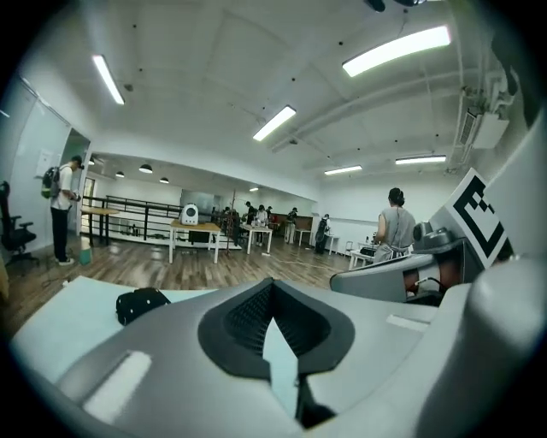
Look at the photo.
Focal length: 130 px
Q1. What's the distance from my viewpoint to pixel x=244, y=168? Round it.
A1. I'd estimate 3.7 m.

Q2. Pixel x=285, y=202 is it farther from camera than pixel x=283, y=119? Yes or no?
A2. Yes

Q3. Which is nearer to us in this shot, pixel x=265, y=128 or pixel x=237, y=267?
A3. Closer: pixel x=265, y=128

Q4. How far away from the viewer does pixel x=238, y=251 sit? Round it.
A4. 3.6 m, roughly.

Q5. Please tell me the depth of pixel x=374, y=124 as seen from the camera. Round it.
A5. Approximately 2.0 m.

